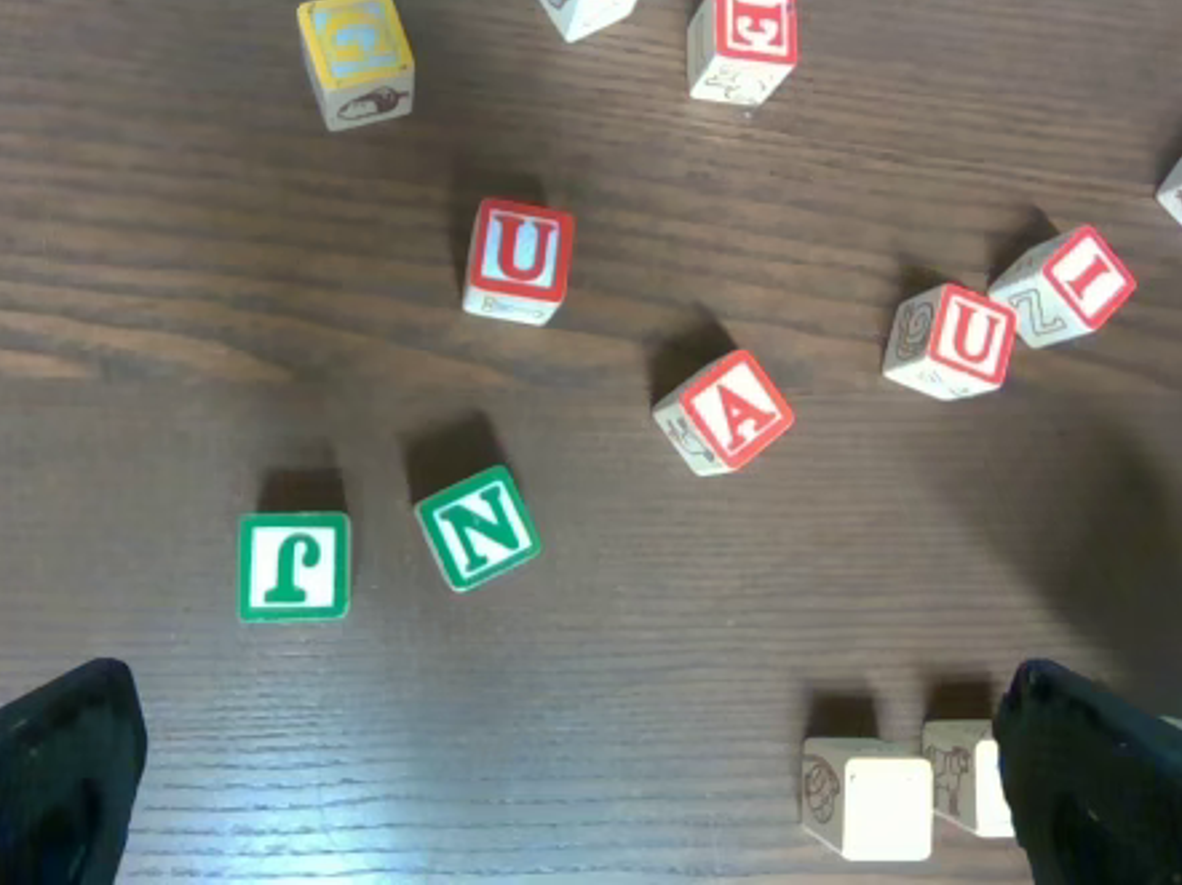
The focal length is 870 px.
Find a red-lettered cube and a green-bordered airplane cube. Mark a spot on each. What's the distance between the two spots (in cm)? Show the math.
Red-lettered cube: pixel (726, 415), depth ≈ 28.0 cm
Green-bordered airplane cube: pixel (477, 522), depth ≈ 26.0 cm
Offset in the image plane ≈ 8.4 cm
Depth offset = 28.0 − 26.0 = 2.0 cm
Distance = √(offset in the image plane² + depth offset²) = √(8.4² + 2.0²) = 8.6 cm
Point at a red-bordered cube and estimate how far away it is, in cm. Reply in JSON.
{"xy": [744, 33], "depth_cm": 30.2}
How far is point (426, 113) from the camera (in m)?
0.308
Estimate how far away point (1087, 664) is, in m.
0.326
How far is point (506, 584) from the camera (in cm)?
29.0
